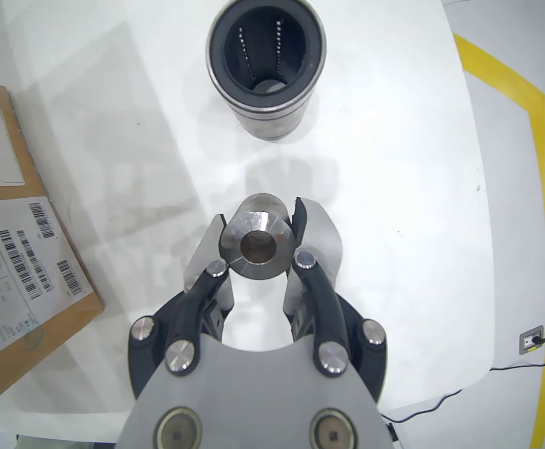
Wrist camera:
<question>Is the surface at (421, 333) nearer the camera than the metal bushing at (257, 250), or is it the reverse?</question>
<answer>metal bushing at (257, 250)</answer>
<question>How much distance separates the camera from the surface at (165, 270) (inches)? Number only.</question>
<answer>7.3</answer>
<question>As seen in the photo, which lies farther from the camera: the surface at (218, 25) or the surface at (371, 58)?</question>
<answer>surface at (371, 58)</answer>
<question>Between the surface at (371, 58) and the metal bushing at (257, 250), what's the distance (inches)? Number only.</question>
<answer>6.1</answer>
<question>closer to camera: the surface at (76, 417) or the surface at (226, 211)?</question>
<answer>surface at (226, 211)</answer>
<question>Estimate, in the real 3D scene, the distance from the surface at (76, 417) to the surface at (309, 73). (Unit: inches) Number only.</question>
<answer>18.6</answer>
